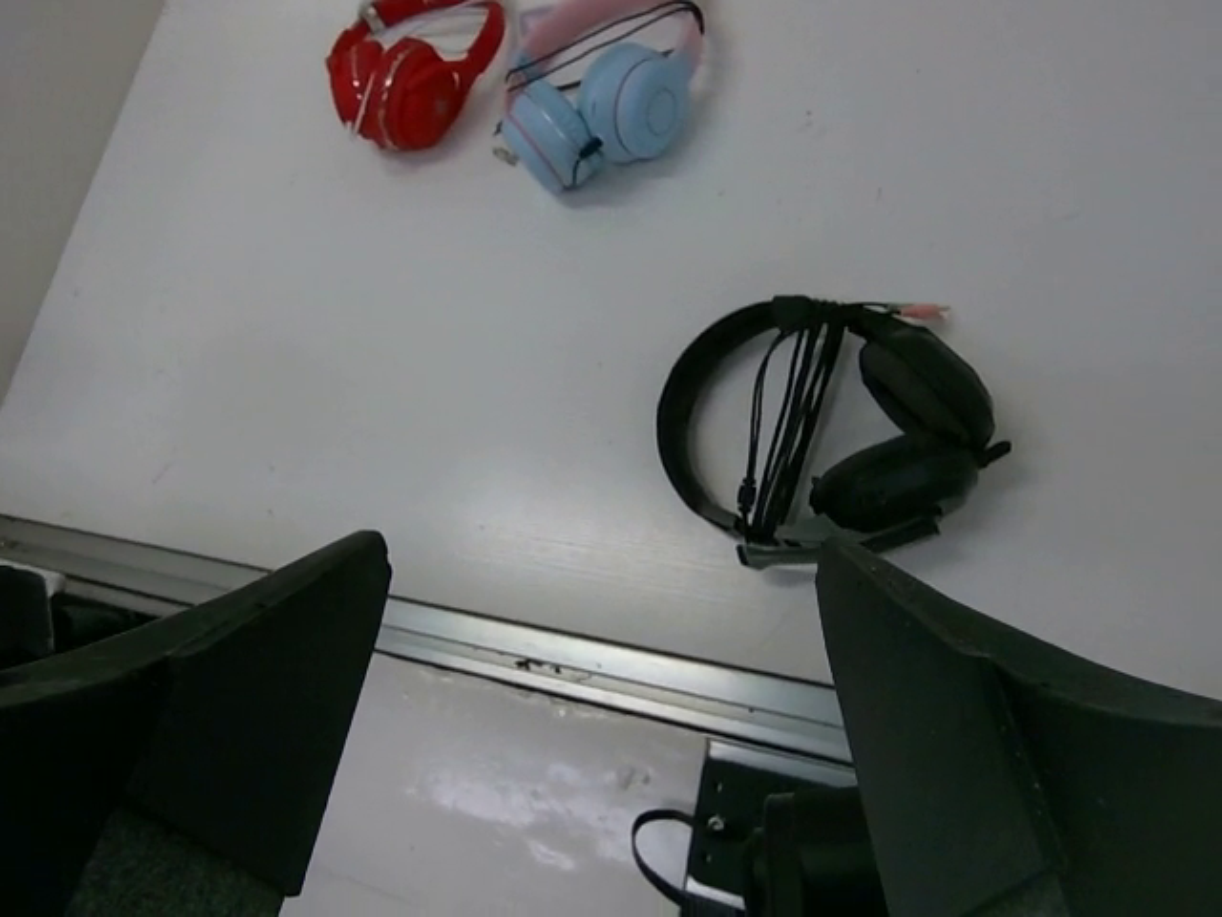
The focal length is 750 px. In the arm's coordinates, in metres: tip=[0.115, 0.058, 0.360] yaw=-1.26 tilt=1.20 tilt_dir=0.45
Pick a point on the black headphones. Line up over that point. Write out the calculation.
Black headphones: pixel (884, 497)
Spot straight below the gripper: (812, 646)
Error right in the picture ≈ 0.051 m
Error up in the picture ≈ 0.076 m
Picture right, in the arm's axes = (cos(yaw), sin(yaw)) = (cos(-1.26), sin(-1.26)) = (0.306, -0.952)
Picture up, in the arm's axes = (-sin(yaw), cos(yaw)) = (0.952, 0.306)
Move = error right × picture right + error up × picture up = 0.051 × (0.306, -0.952) + 0.076 × (0.952, 0.306) = (0.088, -0.025) m
Target = tip + move = (0.115, 0.058) + (0.088, -0.025) = (0.203, 0.033) m
Distance to move = √(0.088² + (-0.025)²) = 0.091 m
Already lined up (within 0.02 m)? 0.091 ≥ 0.02, so no
